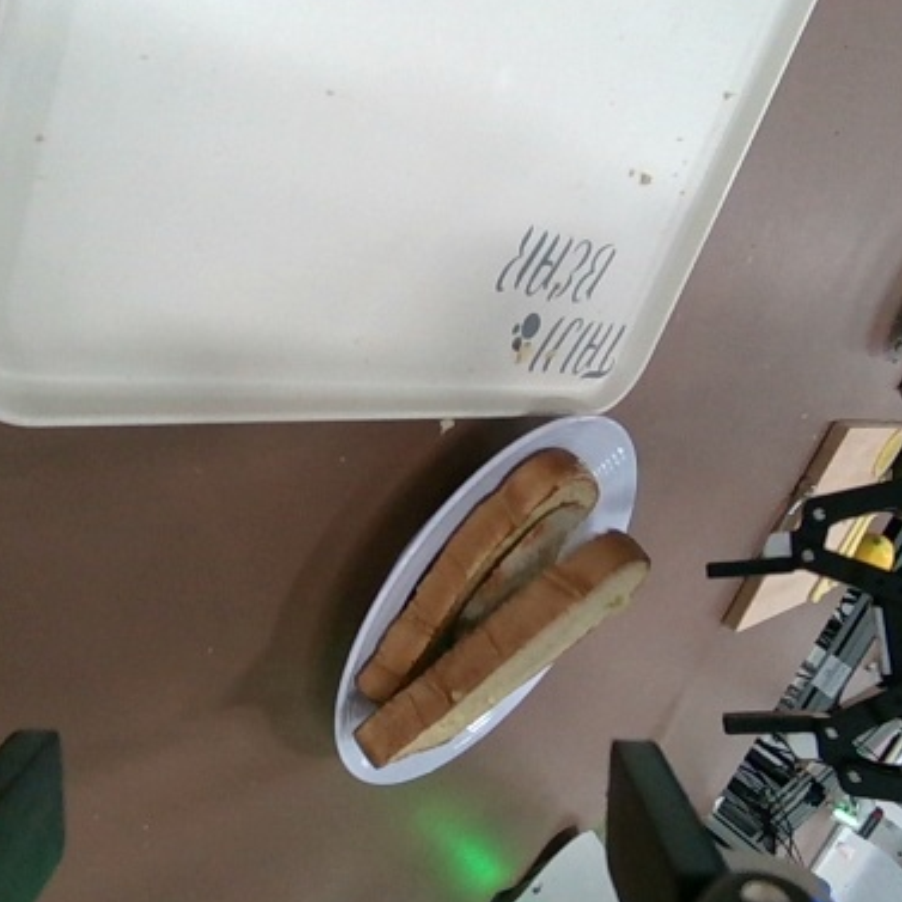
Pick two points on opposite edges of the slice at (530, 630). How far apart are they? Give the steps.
Physical span ≈ 14.2 cm
Endpoints: (369, 755), (640, 546)
Span in pixels = √((640 − 369)² + (755 − 546)²) = 342 px
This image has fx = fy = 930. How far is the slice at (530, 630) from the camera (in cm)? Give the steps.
Distance from the camera = focal length × physical span / span in pixels = 930 × 14.2 / 342 = 38.6 cm
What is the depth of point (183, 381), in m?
0.297
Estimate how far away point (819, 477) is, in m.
0.892
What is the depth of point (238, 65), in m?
0.256
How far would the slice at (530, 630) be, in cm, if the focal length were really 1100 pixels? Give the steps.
Distance from the camera = focal length × physical span / span in pixels = 1100 × 14.2 / 342 = 45.7 cm
